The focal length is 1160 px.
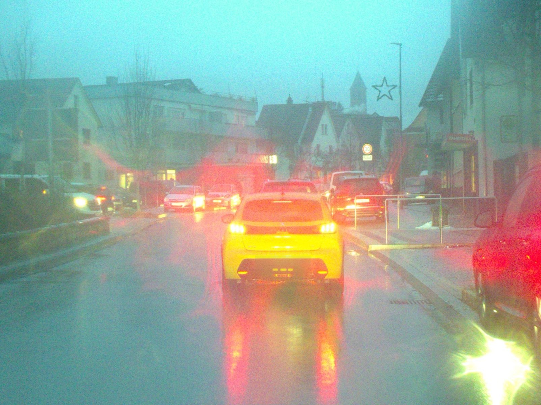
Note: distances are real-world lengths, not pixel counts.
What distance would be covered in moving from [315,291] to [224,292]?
47.6 inches

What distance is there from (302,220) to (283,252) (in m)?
0.50

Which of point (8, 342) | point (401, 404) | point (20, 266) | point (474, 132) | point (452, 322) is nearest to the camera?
point (401, 404)

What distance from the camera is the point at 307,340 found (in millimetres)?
15346

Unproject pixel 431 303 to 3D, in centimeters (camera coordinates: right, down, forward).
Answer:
(211, 132, 1520)

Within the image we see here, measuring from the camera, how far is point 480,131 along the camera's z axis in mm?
42307

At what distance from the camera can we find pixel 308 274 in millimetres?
15372

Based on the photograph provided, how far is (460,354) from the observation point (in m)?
10.7

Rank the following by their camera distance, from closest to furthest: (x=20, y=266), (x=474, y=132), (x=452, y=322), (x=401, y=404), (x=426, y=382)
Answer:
(x=401, y=404) < (x=426, y=382) < (x=452, y=322) < (x=20, y=266) < (x=474, y=132)

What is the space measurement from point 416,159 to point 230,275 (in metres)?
54.1

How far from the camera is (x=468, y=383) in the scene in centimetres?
898

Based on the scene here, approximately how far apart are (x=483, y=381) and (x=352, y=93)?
6021 cm

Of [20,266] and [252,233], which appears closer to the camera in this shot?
[252,233]

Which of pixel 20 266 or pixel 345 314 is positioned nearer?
pixel 345 314

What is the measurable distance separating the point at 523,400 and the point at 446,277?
1065cm

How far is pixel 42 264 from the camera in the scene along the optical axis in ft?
70.9

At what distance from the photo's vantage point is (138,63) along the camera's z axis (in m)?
54.8

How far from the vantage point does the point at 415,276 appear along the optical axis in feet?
62.0

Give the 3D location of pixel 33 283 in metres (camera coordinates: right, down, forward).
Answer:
(-3.77, 1.28, 18.45)

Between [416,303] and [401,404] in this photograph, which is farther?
[416,303]

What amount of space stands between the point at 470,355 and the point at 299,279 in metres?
5.18

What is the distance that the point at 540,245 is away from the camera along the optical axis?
9.21 m

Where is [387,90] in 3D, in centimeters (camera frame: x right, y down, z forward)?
(603, -575, 5959)
